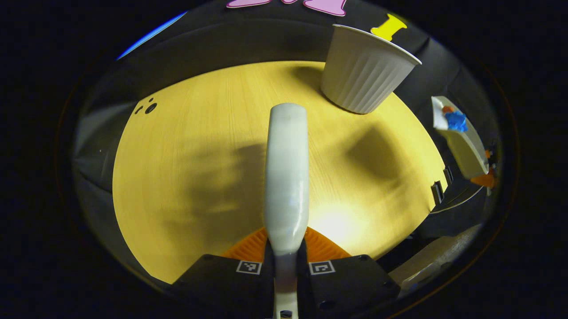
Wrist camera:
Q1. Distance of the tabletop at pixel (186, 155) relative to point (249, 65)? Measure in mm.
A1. 303 mm

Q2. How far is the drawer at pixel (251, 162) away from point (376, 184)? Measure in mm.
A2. I can't tell, because I don't see any drawer.

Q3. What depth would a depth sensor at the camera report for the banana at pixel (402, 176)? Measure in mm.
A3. This photo doesn't show any banana.

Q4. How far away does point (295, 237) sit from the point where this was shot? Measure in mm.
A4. 86 mm

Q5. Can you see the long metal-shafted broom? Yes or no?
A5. No

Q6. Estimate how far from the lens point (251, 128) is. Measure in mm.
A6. 206 mm

